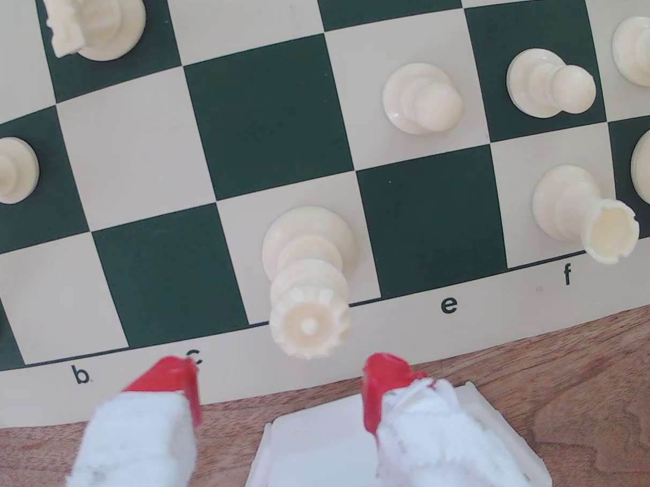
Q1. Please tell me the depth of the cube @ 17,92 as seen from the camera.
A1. This photo doesn't show any cube.

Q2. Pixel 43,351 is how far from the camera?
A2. Looking through the camera, pixel 43,351 is about 7.2 inches away.

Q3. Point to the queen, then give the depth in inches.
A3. 308,279, 5.2 inches

